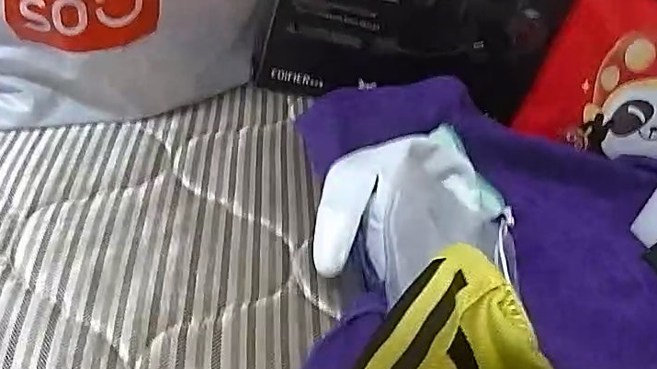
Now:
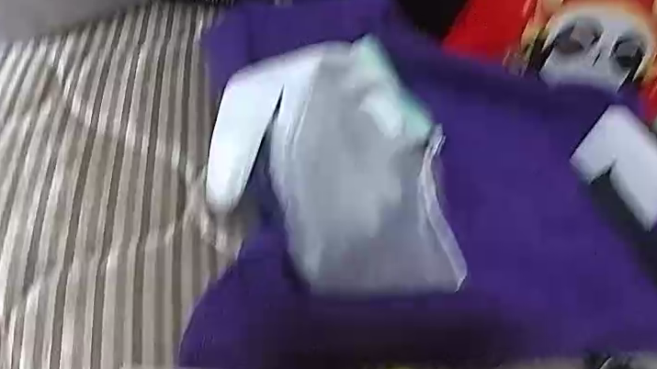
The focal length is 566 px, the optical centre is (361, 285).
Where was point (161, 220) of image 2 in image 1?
[269, 283]
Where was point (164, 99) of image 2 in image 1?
[265, 176]
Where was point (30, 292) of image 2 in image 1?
[153, 341]
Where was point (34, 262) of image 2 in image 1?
[156, 316]
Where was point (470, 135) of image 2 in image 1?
[541, 209]
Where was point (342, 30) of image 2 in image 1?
[425, 117]
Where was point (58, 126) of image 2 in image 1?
[171, 196]
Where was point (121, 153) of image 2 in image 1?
[230, 223]
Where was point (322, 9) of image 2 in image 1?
[405, 96]
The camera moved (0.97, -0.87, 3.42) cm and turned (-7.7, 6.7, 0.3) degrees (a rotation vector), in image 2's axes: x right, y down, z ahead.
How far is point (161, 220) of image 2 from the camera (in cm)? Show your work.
Match in image 1: (269, 283)
Lens distortion: too large to triangulate
Depth ≈ 23.8 cm
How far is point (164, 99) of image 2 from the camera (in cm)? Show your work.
Match in image 1: (265, 176)
Lens distortion: too large to triangulate
Depth ≈ 28.2 cm
